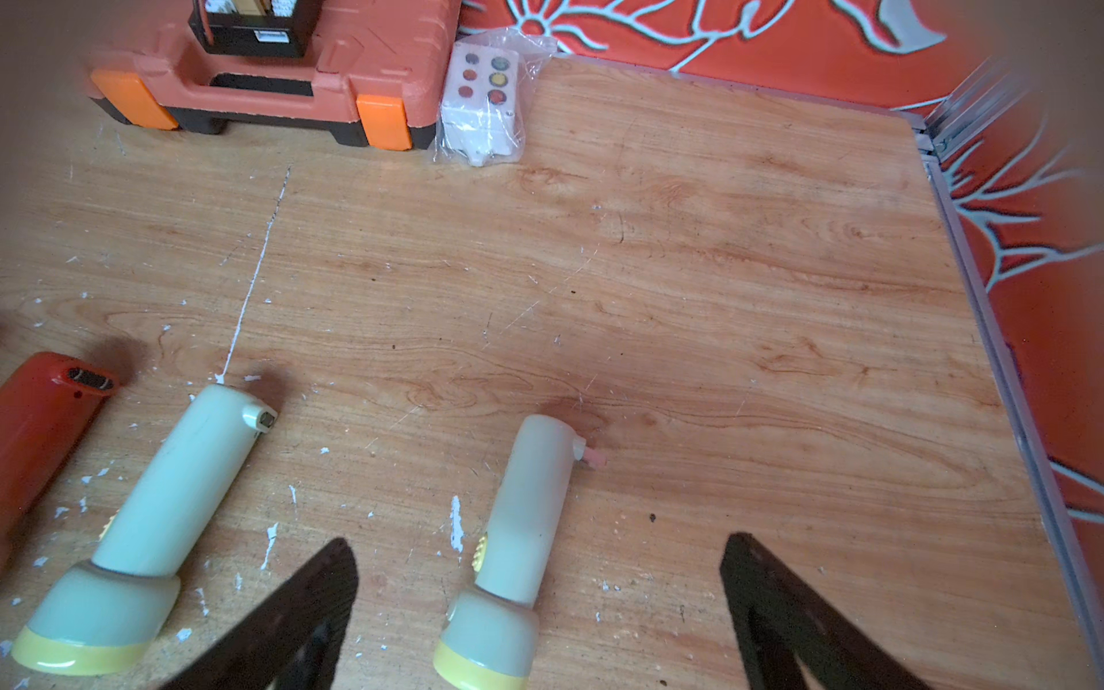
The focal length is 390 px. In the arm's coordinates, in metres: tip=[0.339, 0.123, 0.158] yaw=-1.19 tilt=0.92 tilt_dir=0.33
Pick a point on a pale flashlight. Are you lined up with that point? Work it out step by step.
Pale flashlight: pixel (526, 506)
Going straight down, the gripper lands at: (527, 547)
Error right in the image ≈ -0.001 m
Error up in the image ≈ 0.017 m
Image right, in the arm's axes = (cos(yaw), sin(yaw)) = (cos(-1.19), sin(-1.19)) = (0.372, -0.928)
Image up, in the arm's axes = (-sin(yaw), cos(yaw)) = (0.928, 0.372)
Move = error right × image right + error up × image up = -0.001 × (0.372, -0.928) + 0.017 × (0.928, 0.372) = (0.015, 0.007) m
Goal = tip + move = (0.339, 0.123) + (0.015, 0.007) = (0.354, 0.130) m
Length of the move = √(0.015² + 0.007²) = 0.017 m
Lined up (within 0.02 m)? 0.017 < 0.02, so yes
